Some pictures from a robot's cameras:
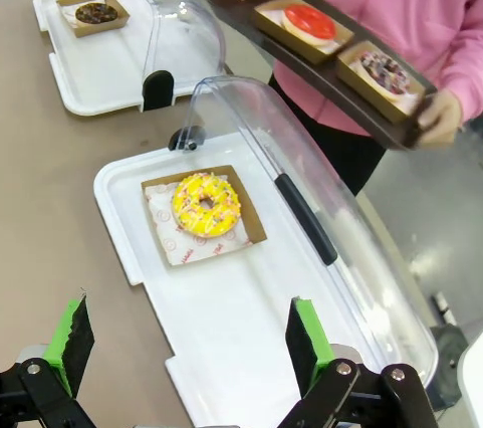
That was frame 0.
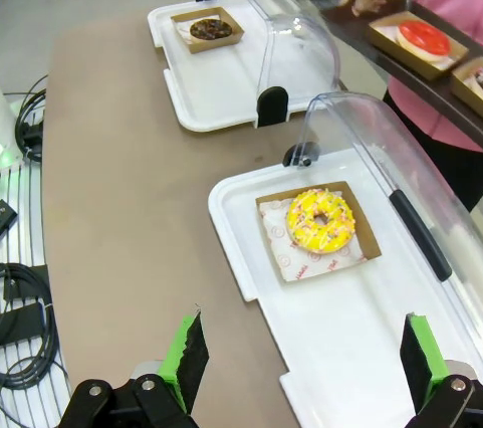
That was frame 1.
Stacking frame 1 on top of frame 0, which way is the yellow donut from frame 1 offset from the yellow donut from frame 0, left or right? right
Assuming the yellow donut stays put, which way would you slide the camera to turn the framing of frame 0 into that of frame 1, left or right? left
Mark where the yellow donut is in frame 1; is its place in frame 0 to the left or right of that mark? left
